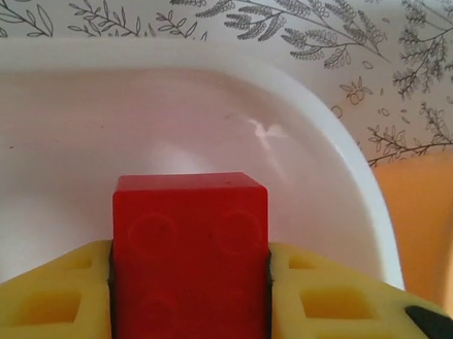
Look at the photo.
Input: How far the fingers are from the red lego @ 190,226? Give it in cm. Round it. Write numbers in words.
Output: Two centimetres
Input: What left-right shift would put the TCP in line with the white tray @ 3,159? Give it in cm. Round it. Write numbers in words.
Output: Five centimetres left
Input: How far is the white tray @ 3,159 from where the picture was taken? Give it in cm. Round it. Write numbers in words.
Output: Eleven centimetres
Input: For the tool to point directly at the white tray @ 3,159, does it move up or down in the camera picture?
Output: Up
